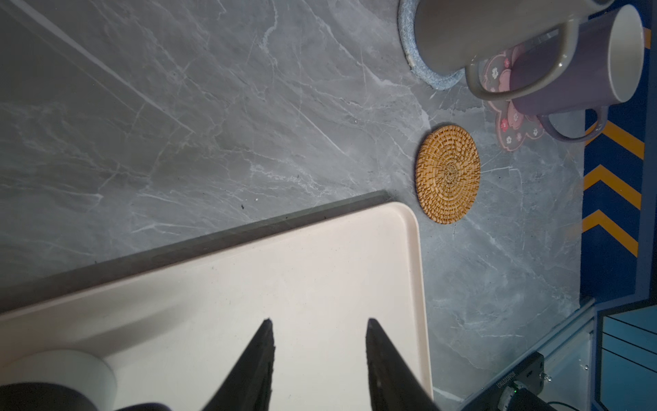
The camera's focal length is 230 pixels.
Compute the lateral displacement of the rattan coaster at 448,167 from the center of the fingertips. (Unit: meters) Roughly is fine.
right by 0.15 m
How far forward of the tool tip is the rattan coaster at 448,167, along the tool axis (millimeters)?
193 mm
